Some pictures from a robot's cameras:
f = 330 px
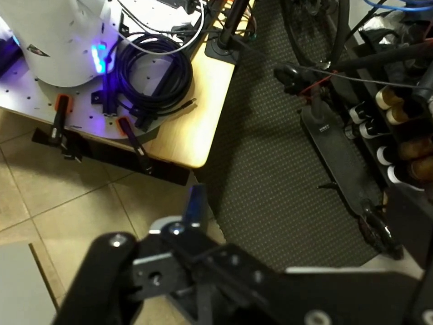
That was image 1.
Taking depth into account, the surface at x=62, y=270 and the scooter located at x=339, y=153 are 4.6 feet apart.
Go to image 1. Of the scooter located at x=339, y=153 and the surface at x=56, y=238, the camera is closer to the surface at x=56, y=238.
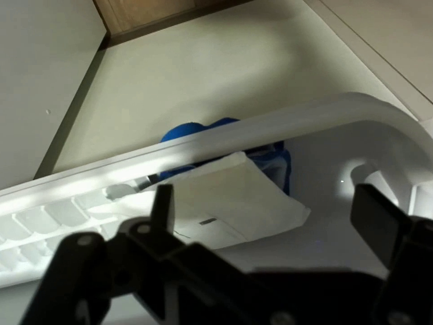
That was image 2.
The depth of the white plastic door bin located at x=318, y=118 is 0.8 feet.
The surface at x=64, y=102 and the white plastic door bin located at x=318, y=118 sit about 2.8 feet from each other.
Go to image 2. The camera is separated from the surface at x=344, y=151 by 1.0 feet.
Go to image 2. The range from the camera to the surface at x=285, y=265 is 1.1 feet.
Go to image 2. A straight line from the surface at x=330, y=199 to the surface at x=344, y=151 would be 0.2 feet long.
